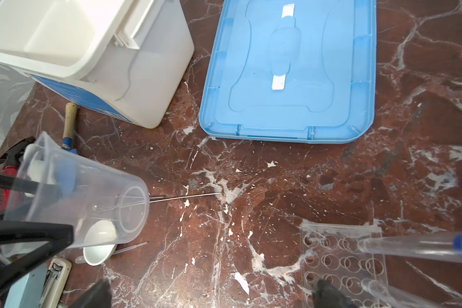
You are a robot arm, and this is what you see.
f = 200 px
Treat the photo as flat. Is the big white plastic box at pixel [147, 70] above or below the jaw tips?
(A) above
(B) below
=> (A) above
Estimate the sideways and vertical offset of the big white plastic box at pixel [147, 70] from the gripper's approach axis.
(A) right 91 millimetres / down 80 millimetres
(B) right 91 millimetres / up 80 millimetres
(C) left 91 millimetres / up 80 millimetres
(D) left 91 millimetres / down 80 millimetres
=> (C) left 91 millimetres / up 80 millimetres
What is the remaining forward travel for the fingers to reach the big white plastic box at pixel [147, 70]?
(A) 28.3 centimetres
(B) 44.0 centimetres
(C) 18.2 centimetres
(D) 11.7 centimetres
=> (A) 28.3 centimetres
